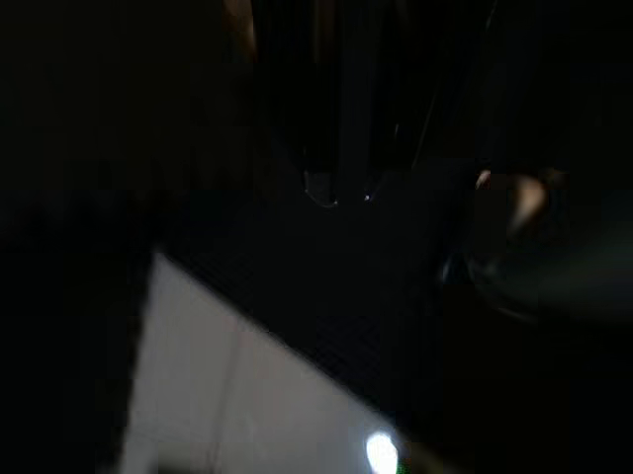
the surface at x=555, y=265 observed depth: 321 millimetres
